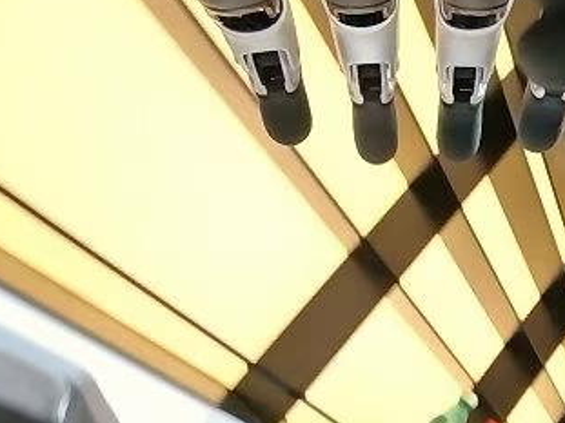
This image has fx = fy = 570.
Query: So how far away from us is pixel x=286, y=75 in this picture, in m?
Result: 0.152 m
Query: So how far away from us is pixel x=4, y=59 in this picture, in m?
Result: 0.540 m
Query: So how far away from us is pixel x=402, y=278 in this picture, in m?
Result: 0.889 m
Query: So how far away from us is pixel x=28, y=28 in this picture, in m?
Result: 0.540 m
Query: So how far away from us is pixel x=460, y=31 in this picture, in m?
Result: 0.145 m
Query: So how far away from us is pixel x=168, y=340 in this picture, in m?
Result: 0.741 m
